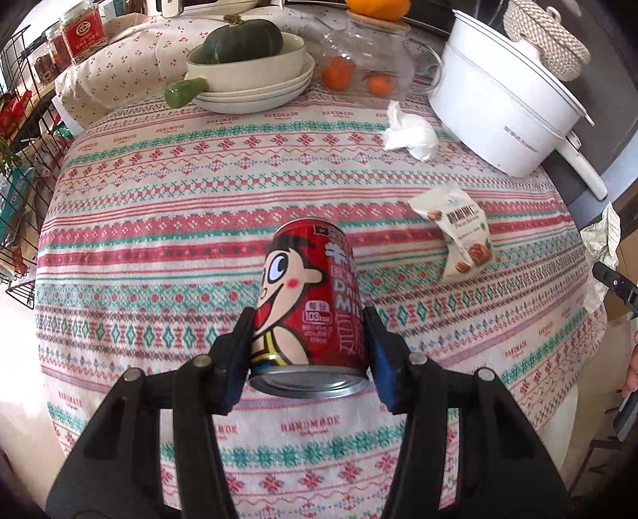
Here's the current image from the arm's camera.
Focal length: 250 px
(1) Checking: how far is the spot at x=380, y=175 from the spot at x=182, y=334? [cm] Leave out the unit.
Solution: 22.0
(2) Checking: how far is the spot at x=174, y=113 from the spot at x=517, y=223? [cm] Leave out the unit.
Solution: 46.7
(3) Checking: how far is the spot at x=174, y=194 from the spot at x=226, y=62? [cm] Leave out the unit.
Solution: 17.7
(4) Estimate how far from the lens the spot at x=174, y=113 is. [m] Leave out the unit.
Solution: 0.255
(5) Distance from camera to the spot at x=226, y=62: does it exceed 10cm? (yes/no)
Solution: Yes
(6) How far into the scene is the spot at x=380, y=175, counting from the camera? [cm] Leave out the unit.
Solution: 22.6
